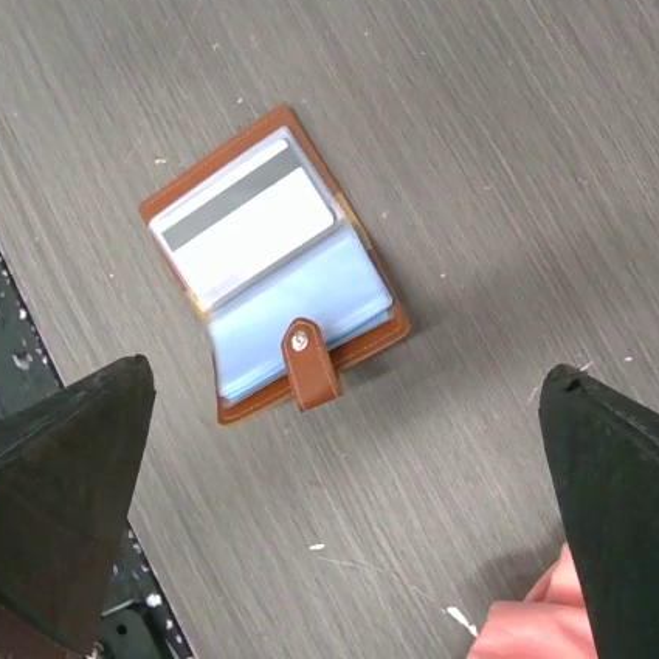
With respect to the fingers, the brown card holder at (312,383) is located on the left.
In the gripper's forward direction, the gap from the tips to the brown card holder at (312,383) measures 8 cm.
